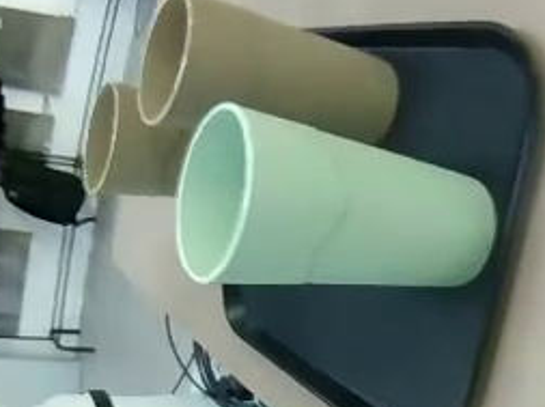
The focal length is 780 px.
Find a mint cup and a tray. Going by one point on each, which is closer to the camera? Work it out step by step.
Mint cup: at (337, 227), depth ≈ 36.7 cm
Tray: at (487, 181), depth ≈ 44.1 cm
Comparison: 36.7 < 44.1
Closer: mint cup
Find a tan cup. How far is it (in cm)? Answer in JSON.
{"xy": [272, 74], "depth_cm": 46.0}
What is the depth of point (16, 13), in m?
3.724
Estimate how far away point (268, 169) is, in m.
0.339
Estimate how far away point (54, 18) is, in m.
3.839
